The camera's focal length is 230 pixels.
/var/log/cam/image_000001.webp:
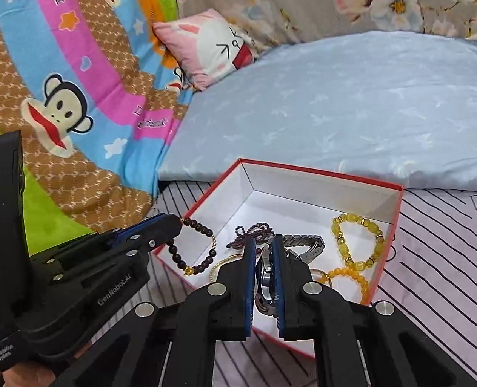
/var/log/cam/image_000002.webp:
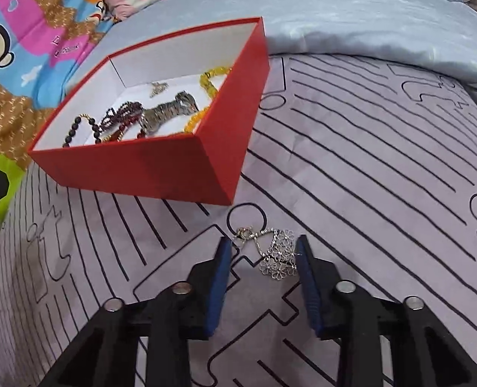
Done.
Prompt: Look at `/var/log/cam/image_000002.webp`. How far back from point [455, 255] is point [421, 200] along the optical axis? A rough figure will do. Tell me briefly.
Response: 1 in, approximately.

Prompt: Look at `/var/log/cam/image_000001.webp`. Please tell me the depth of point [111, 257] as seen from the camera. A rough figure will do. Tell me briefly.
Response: The depth is 4 in.

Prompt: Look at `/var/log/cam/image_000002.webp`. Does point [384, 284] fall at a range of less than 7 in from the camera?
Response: yep

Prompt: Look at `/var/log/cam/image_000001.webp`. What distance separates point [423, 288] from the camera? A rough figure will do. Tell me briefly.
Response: Point [423, 288] sits about 7 in away.

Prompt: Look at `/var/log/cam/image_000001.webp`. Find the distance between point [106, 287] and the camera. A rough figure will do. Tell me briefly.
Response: 4 in, roughly.

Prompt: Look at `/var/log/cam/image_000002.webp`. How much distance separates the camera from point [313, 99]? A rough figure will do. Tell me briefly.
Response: Around 8 in.

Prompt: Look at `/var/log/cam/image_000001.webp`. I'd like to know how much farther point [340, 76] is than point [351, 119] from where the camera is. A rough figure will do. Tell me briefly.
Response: I'd say 6 in.

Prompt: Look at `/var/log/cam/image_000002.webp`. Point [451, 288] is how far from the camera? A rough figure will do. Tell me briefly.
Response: Roughly 3 in from the viewpoint.

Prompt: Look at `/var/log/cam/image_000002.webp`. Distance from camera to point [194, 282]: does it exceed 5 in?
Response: nope

